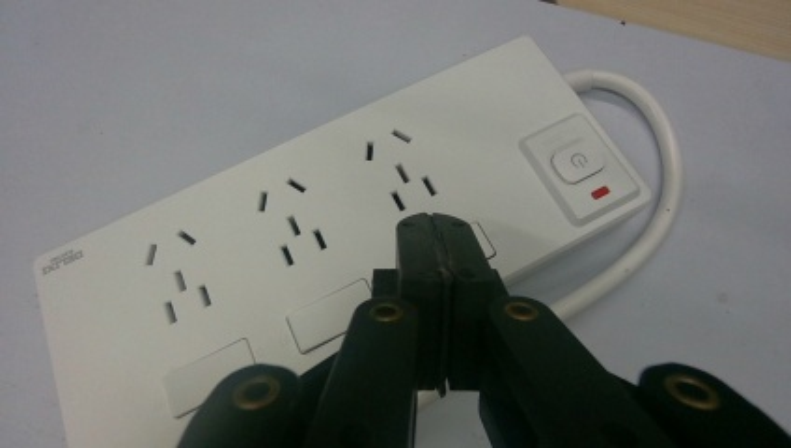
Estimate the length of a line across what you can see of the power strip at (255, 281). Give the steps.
Real span ≈ 21.0 cm
Edges: (56, 374), (596, 123)
Span in pixels = √((596 − 56)² + (374 − 123)²) = 595 px
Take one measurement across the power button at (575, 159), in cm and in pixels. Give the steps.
Real span ≈ 1.3 cm
Edges: (568, 147), (587, 177)
Span in pixels = √((587 − 568)² + (177 − 147)²) = 36 px
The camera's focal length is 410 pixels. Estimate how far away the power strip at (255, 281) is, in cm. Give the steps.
Distance = focal length × real span ÷ span in pixels = 410 × 21.0 ÷ 595 = 14.5 cm
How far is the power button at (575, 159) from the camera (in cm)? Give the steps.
Distance = focal length × real span ÷ span in pixels = 410 × 1.3 ÷ 36 = 14.8 cm
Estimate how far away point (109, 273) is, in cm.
14.4
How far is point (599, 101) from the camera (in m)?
0.182
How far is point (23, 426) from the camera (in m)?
0.152
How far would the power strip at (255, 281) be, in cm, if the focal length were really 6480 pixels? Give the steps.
Distance = focal length × real span ÷ span in pixels = 6480 × 21.0 ÷ 595 = 228.7 cm
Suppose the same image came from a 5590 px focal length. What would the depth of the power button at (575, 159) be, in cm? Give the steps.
Distance = focal length × real span ÷ span in pixels = 5590 × 1.3 ÷ 36 = 201.9 cm
